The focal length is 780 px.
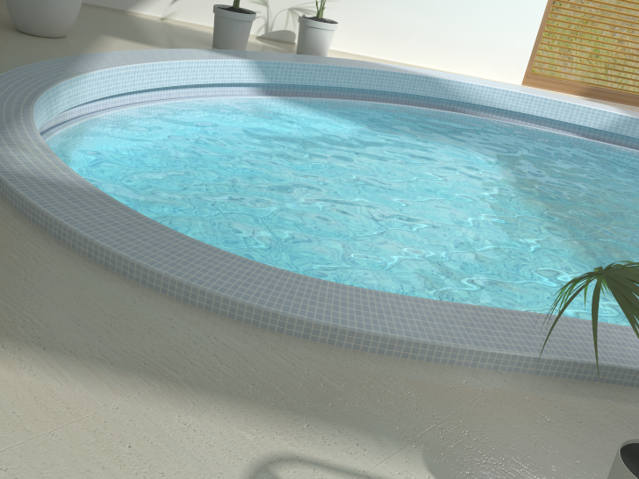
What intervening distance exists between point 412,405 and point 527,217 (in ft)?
10.5

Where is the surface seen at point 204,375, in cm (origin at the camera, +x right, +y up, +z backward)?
(-36, -43, -242)

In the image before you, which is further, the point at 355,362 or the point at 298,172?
the point at 298,172

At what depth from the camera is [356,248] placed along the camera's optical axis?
4284mm

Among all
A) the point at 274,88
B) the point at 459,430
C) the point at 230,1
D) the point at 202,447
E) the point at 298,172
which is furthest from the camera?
the point at 230,1

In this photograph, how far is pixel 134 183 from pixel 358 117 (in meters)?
3.10

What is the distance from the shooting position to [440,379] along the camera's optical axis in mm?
2697

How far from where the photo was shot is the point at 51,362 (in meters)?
2.31

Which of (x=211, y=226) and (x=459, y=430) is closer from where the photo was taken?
(x=459, y=430)

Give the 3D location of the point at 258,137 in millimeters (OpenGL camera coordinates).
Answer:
(-462, 772, -5877)

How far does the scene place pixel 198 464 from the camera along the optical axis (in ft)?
6.68

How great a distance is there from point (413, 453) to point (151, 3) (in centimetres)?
698

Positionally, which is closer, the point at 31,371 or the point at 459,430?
the point at 31,371

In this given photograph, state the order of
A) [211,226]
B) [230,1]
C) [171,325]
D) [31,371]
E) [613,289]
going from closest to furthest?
[613,289], [31,371], [171,325], [211,226], [230,1]

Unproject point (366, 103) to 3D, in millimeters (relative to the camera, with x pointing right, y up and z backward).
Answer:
(460, 1333, -7700)

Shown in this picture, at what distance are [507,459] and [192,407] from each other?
0.96 metres

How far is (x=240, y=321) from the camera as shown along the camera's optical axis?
9.08 feet

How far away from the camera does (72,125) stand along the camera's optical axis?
5.22 m

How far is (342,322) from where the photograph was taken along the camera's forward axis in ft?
9.04

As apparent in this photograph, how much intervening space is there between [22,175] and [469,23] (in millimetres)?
6291

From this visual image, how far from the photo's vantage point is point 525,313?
315 centimetres

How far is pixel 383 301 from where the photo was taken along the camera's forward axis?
298 centimetres

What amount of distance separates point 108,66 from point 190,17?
2968mm
